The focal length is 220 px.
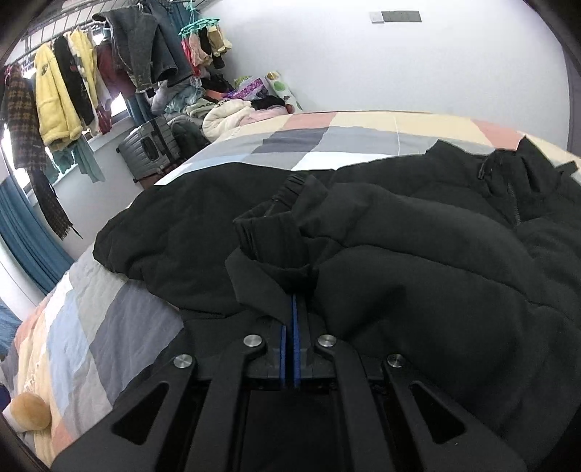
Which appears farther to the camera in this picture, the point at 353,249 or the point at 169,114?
the point at 169,114

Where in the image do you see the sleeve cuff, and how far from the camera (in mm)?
(271, 236), 132 mm

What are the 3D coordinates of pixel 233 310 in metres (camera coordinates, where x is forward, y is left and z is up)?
(0.167, 0.044, -0.056)

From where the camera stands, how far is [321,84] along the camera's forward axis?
1359 mm

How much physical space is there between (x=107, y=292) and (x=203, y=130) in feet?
5.14

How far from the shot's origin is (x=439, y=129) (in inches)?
16.40

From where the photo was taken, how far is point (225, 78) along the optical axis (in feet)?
5.29

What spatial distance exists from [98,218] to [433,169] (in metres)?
2.18

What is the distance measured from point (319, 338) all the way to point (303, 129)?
63.3 centimetres

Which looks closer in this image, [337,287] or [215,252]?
[337,287]

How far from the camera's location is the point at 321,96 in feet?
4.70

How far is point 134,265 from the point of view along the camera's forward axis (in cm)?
24.1

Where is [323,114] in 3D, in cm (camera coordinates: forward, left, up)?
(69.3, -12.3, 43.9)

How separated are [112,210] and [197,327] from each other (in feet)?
6.74

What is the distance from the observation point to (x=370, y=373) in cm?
6.6

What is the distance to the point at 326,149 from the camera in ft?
1.48

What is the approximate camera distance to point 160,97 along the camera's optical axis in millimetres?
1313

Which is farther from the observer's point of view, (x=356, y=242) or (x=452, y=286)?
(x=356, y=242)
